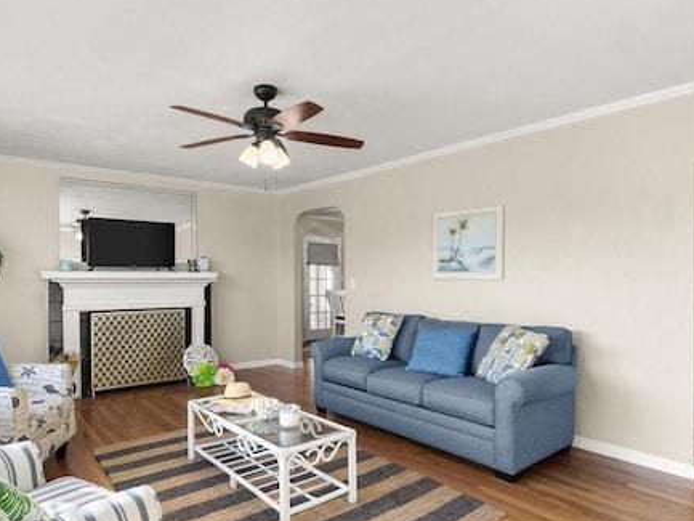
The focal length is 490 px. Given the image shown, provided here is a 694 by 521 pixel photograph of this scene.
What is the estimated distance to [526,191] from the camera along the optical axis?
4.04 m

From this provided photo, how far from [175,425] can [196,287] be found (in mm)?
2146

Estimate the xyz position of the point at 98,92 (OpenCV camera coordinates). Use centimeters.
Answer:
(-162, -109, 317)

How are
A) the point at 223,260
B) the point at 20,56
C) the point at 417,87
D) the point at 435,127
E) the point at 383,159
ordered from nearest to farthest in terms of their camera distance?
the point at 20,56, the point at 417,87, the point at 435,127, the point at 383,159, the point at 223,260

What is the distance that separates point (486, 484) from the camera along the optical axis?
9.70ft

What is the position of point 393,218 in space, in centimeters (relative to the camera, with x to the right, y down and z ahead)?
(48, -43, 520)

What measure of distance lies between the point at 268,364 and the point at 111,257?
8.24ft

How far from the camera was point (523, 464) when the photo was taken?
3.00 meters

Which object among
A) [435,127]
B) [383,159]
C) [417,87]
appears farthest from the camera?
[383,159]

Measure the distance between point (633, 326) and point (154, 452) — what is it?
344 centimetres

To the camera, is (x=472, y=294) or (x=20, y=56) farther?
(x=472, y=294)

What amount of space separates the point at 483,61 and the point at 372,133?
1449 mm

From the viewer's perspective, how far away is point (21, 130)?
396 centimetres

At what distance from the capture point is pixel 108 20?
2.30 meters

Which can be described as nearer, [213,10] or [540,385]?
[213,10]

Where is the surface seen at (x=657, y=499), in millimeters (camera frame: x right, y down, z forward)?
(1765, 1363, 2807)

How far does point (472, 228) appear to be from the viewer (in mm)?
4425

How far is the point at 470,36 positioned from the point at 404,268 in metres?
2.80

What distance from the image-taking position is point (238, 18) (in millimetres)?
2295

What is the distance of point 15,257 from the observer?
4.84m

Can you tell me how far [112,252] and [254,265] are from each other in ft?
6.02

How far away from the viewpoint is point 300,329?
6689mm

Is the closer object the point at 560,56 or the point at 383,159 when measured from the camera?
the point at 560,56
